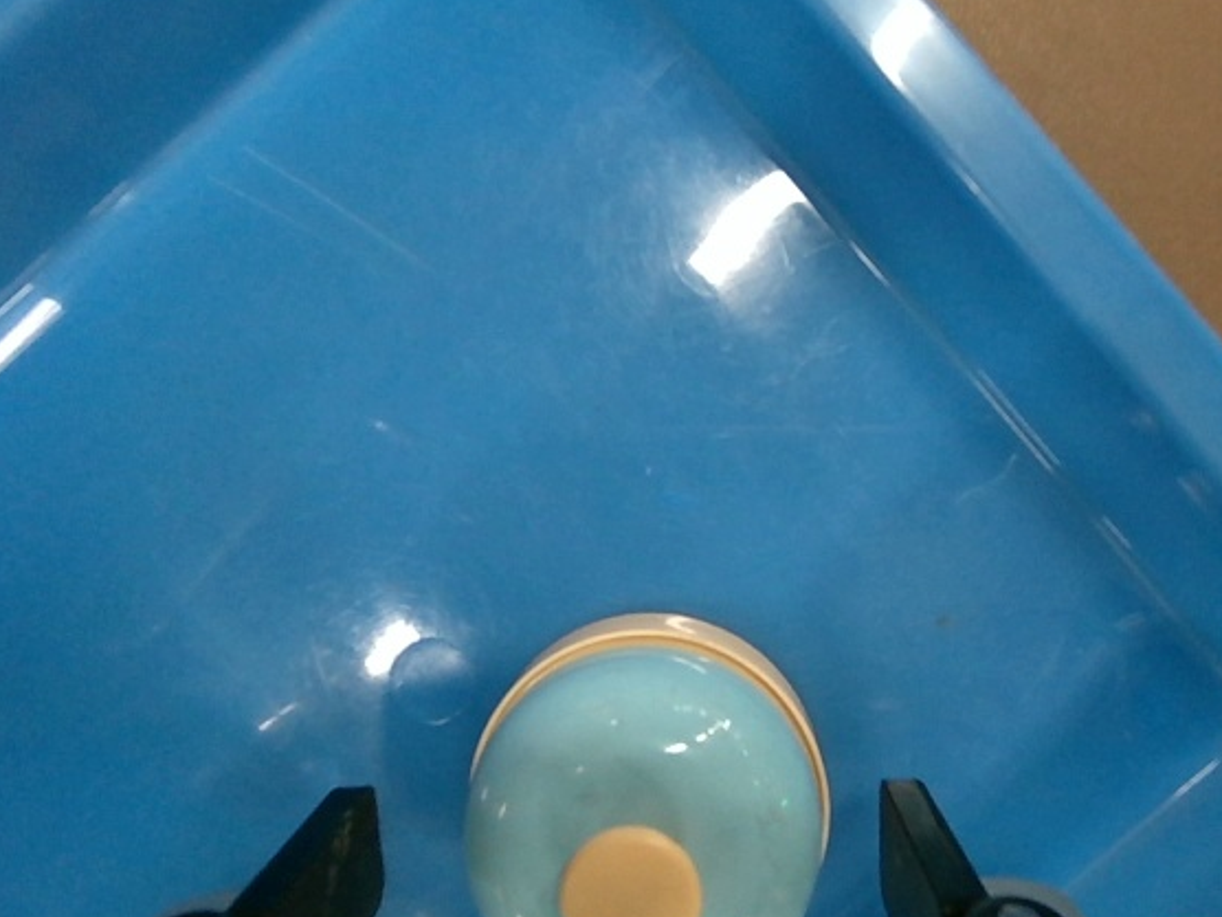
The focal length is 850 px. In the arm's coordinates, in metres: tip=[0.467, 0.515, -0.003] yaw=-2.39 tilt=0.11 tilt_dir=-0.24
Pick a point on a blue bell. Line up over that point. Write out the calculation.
Blue bell: at (649, 832)
Spot straight below the gripper: (630, 799)
Offset right in the picture ~ 0.006 m
Offset up in the picture ~ 0.007 m (measured parallel to the ground, though from here the point appears below the landing spot)
Picture right, in the arm's axes = (cos(yaw), sin(yaw)) = (cos(-2.39), sin(-2.39)) = (-0.731, -0.683)
Picture up, in the arm's axes = (-sin(yaw), cos(yaw)) = (0.683, -0.731)
Move = offset right * picture right + offset up * picture up = 0.006 * (-0.731, -0.683) + 0.007 * (0.683, -0.731) = (0.000, -0.009) m
Goal = tip + move = (0.467, 0.515) + (0.000, -0.009) = (0.467, 0.506) m
Distance to move = sqrt(0.000**2 + (-0.009)**2) = 0.009 m
Lined up before the move (within 0.02 m)? 0.009 < 0.02, so yes
